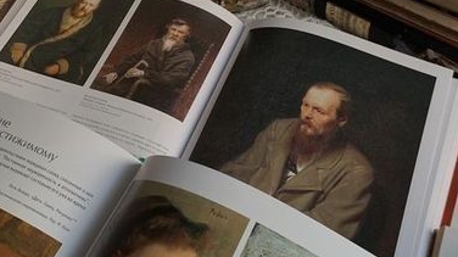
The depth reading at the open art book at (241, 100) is 1007 millimetres.
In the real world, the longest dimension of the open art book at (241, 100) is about 386 millimetres.
